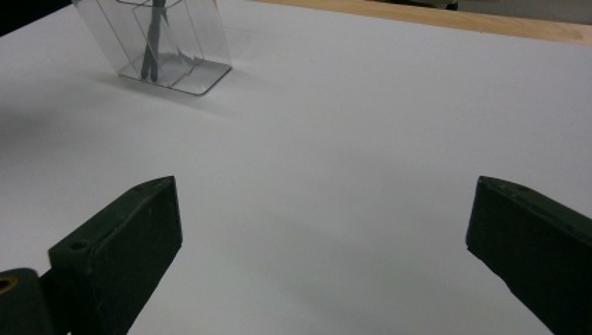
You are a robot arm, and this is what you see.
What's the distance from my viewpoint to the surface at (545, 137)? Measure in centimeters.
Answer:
23.0 cm
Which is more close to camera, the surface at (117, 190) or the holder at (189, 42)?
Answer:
the surface at (117, 190)
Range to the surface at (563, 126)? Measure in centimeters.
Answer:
23.5 cm
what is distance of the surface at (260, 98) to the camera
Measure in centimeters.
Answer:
29.0 cm
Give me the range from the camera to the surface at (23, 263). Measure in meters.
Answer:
0.197 m
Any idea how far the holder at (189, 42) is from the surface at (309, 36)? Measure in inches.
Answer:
5.9 in
